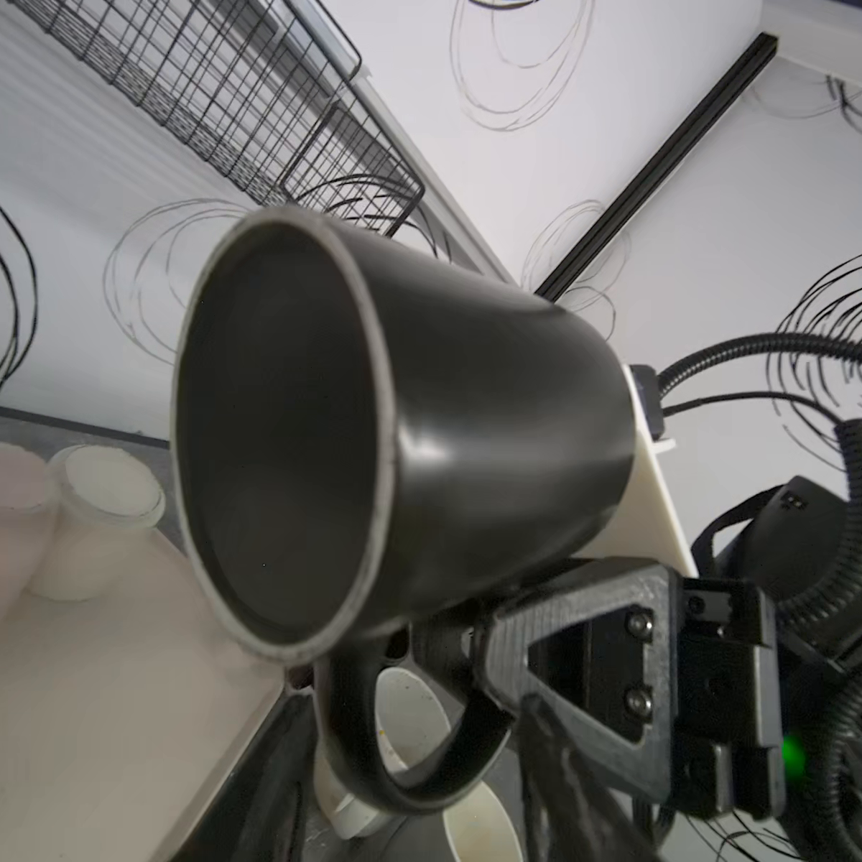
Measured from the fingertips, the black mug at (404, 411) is 60 mm away.
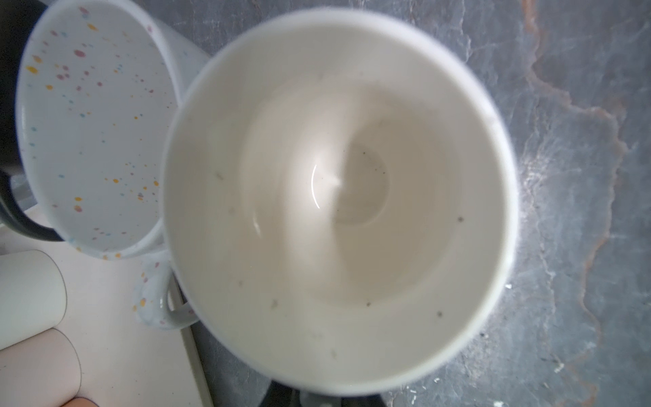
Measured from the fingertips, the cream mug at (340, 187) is 71 mm away.
